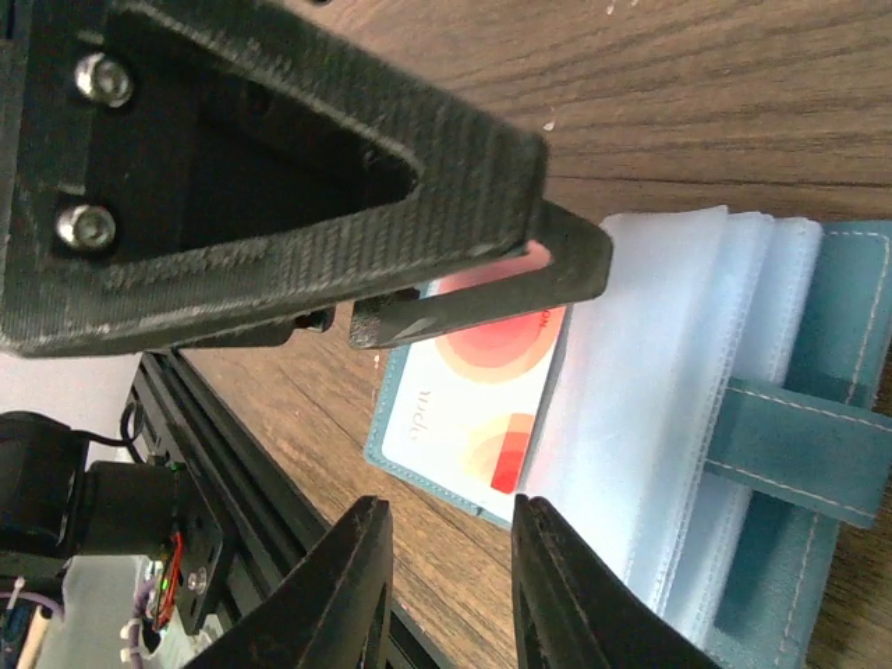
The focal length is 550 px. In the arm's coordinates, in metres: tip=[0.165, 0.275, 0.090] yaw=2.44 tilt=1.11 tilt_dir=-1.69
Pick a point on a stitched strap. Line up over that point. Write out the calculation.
Stitched strap: at (816, 453)
Where the gripper would land: (626, 541)
Offset right in the picture: about 0.043 m
Offset up in the picture: about 0.016 m
Picture right, in the arm's axes = (cos(yaw), sin(yaw)) = (cos(2.44), sin(2.44)) = (-0.764, 0.645)
Picture up, in the arm's axes = (-sin(yaw), cos(yaw)) = (-0.645, -0.764)
Move = offset right * picture right + offset up * picture up = 0.043 * (-0.764, 0.645) + 0.016 * (-0.645, -0.764) = (-0.043, 0.016) m
New position = tip + move = (0.165, 0.275) + (-0.043, 0.016) = (0.122, 0.291) m
Distance to move = sqrt((-0.043)^2 + 0.016^2) = 0.046 m
Lined up to begin with (within 0.02 m)? 0.046 >= 0.02, so no
